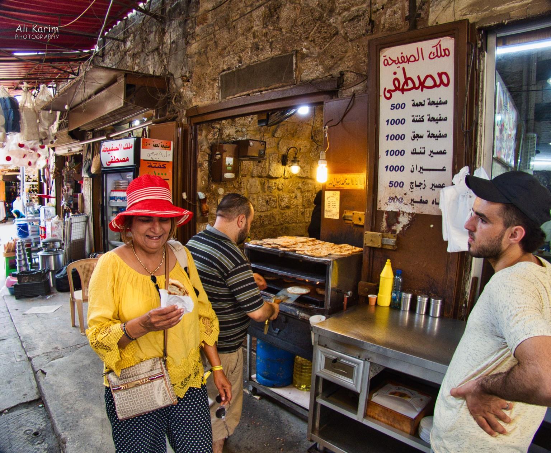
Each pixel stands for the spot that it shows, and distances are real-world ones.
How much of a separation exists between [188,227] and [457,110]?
13.4 feet

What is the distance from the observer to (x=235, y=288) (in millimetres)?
2684

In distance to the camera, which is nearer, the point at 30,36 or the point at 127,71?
the point at 127,71

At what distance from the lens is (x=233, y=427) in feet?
9.71

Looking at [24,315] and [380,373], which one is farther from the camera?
[24,315]

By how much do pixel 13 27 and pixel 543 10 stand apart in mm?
7900

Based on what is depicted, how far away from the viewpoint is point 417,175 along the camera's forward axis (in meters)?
3.04

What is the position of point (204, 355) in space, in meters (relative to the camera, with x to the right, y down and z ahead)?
(-0.54, 0.97, 2.70)

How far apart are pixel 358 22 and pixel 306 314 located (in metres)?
2.77

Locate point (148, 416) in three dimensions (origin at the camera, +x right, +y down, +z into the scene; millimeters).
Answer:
(-729, 1091, 2053)

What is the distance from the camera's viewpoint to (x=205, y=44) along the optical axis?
5145 millimetres

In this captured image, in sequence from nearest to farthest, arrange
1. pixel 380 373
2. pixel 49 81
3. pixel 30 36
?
pixel 380 373 < pixel 30 36 < pixel 49 81

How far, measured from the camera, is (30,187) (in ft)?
51.0

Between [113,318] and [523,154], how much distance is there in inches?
132

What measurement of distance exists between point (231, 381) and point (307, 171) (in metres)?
4.78

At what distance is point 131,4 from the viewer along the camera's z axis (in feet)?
20.6

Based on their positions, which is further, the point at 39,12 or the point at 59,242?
the point at 59,242

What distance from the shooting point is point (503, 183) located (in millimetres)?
1645

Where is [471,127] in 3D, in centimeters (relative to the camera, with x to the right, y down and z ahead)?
(152, -77, 278)

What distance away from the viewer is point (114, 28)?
7.48m

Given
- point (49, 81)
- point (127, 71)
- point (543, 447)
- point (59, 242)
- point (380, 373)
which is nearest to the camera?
point (543, 447)

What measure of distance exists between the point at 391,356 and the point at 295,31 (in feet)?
11.0

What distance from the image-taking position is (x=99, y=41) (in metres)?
6.46
